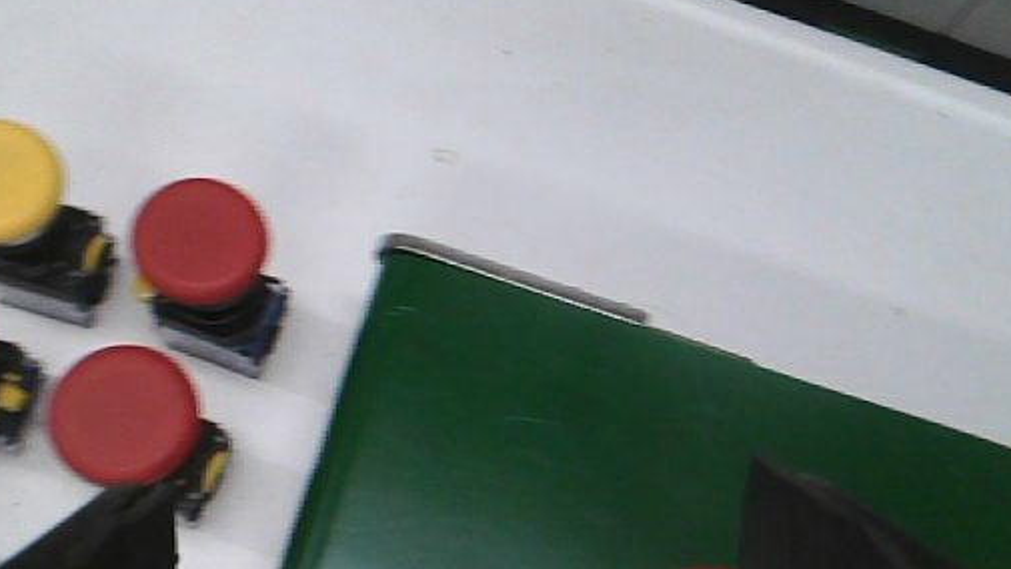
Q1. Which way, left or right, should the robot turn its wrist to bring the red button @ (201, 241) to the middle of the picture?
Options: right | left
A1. left

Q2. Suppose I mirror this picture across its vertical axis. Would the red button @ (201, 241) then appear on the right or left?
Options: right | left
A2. right

